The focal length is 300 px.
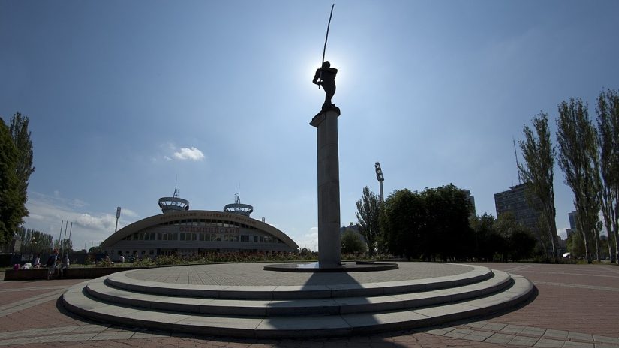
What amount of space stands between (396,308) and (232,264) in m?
15.0

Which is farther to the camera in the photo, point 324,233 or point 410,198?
point 410,198

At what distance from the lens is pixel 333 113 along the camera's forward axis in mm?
13867

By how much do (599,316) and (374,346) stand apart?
497 cm

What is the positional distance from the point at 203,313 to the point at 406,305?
162 inches

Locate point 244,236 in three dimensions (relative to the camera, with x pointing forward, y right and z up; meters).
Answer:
(63.47, -13.73, -13.33)

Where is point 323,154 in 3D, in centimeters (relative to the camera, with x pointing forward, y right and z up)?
(1358, 65, 87)

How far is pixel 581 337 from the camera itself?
4.50m

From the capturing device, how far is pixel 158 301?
6.47 meters

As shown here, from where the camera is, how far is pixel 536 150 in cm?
3164

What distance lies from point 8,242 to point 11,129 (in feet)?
49.1

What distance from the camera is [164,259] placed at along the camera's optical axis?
71.6 feet

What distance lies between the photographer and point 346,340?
4715 millimetres

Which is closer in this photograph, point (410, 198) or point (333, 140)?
point (333, 140)

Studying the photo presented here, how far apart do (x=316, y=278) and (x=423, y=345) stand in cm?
493

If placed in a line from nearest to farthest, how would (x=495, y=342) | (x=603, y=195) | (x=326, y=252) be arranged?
1. (x=495, y=342)
2. (x=326, y=252)
3. (x=603, y=195)

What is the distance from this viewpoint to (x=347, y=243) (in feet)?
162

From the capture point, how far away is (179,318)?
18.6 ft

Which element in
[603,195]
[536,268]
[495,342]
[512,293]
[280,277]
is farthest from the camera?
[603,195]

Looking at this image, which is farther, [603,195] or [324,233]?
[603,195]

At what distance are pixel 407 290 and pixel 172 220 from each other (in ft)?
193

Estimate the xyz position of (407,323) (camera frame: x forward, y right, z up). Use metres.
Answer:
(5.20, 1.71, -2.61)

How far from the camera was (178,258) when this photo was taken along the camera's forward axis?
2273 cm
